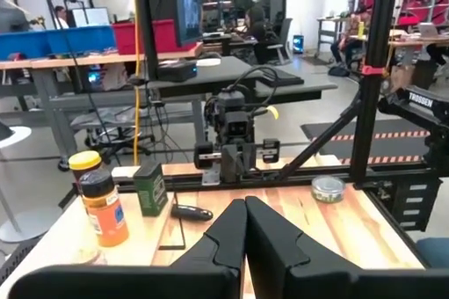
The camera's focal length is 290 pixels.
Operator: how far sideways is the lid at (85, 159) from the tool tip
Answer in a sentence.
Robot: The side-to-side move that centers the gripper on the lid at (85, 159) is 23.6 centimeters to the left.
Operator: What's the approach distance from the fingertips to the lid at (85, 159)? Answer in a sentence.
Robot: To be level with the lid at (85, 159), the gripper must still advance 34.3 centimeters.
